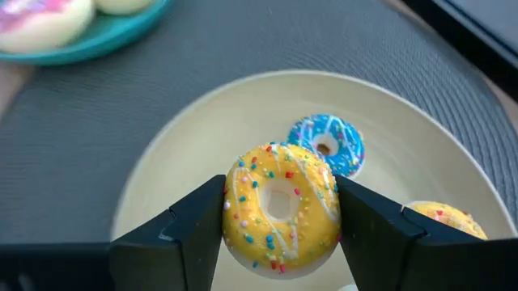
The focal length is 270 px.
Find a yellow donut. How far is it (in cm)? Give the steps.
Pixel: (279, 242)
Opposite edges: (223, 210), (339, 210)
Size in the image = 339 - 223 = 116 px
Actual size ≈ 4.0 cm
Distance from the camera = focal length · actual size / size in the image = 270 · 4.0 / 116 = 9.3 cm
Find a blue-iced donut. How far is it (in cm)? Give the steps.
Pixel: (322, 133)
Opposite edges: (301, 120), (363, 163)
Size in the image = √((363 - 301)² + (163 - 120)²) = 75 px
Actual size ≈ 4.6 cm
Distance from the camera = focal length · actual size / size in the image = 270 · 4.6 / 75 = 16.6 cm
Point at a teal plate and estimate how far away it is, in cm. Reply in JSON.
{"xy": [92, 44], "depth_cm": 19.6}
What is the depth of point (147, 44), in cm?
23.6
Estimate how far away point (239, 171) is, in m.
0.100
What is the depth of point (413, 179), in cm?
16.6
